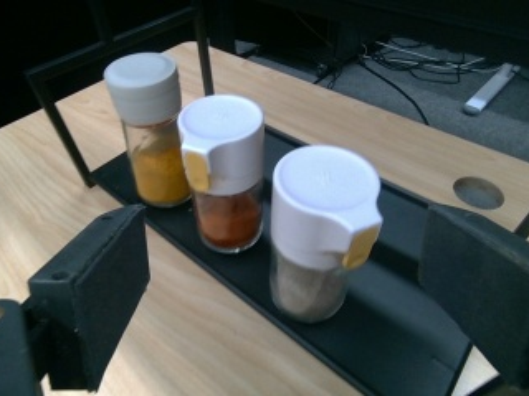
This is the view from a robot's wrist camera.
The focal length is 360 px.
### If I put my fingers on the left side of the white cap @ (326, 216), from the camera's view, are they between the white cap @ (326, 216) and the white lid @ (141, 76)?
yes

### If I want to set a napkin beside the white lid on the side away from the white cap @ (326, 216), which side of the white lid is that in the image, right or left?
left

